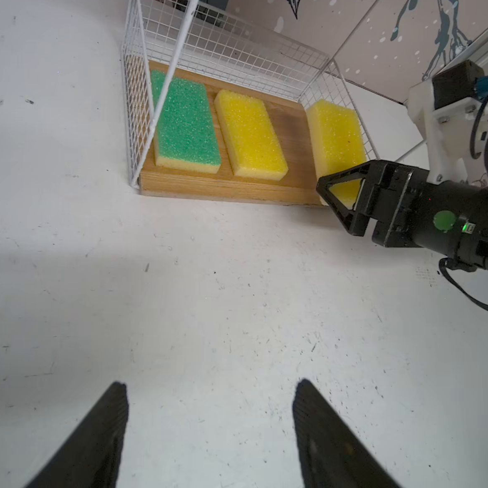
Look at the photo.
Find the depth of the bottom board at pixel 165,182. (in cm) Roughly 28.3cm.
Find the depth of the green sponge at pixel 187,147. (in cm) Roughly 28.9cm.
Find the depth of the yellow sponge at pixel 248,131. (in cm) Roughly 34.2cm.
Is the green sponge at pixel 187,147 on the left or right of the gripper as seen in the photo? Left.
What is the lateral distance, with direction, from the gripper tips to the bottom board at pixel 165,182? (in cm) 4.1cm to the left.
